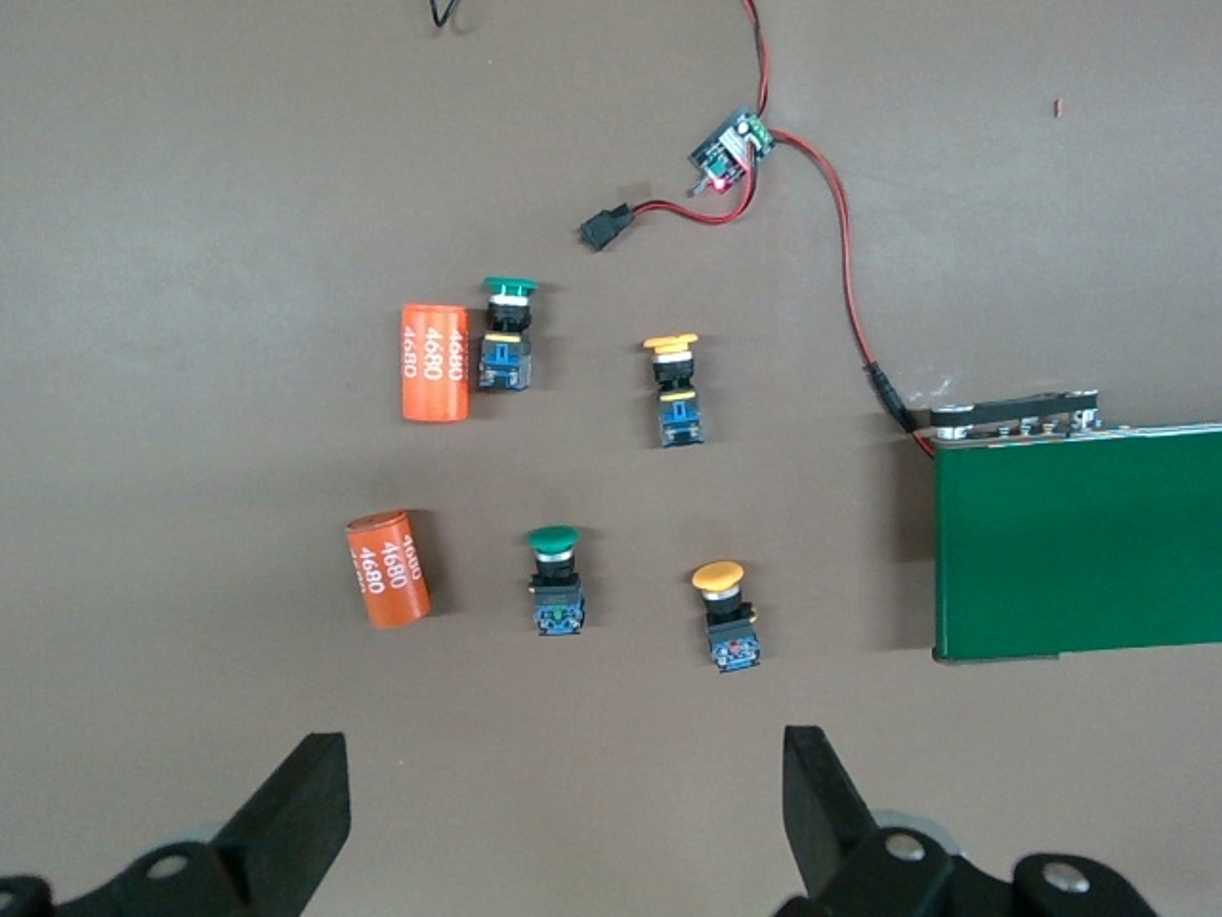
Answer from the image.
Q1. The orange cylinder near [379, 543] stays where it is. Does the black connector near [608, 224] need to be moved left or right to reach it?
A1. Left.

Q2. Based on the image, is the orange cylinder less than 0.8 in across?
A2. No.

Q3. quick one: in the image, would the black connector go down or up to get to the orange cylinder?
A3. Down.

